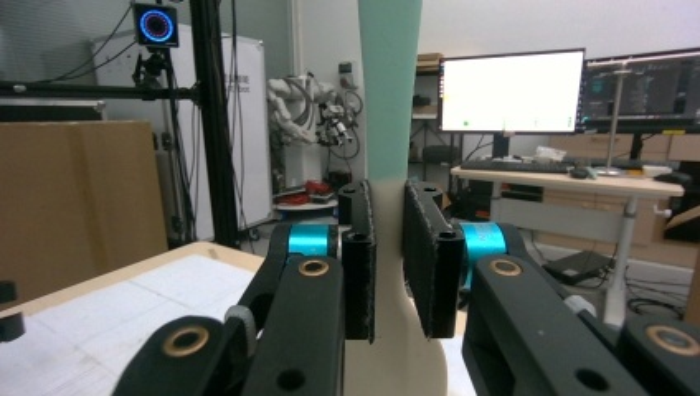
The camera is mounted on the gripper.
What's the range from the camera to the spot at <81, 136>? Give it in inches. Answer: Roughly 63.4 inches.
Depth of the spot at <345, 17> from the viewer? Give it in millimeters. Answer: Roughly 3387 millimeters.
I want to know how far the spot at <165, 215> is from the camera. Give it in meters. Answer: Roughly 2.176 meters.
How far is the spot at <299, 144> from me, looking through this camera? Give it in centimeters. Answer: Roughly 307.6 centimeters.
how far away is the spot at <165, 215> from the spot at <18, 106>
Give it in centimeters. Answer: Roughly 85.3 centimeters.
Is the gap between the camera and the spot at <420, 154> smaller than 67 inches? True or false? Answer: False.
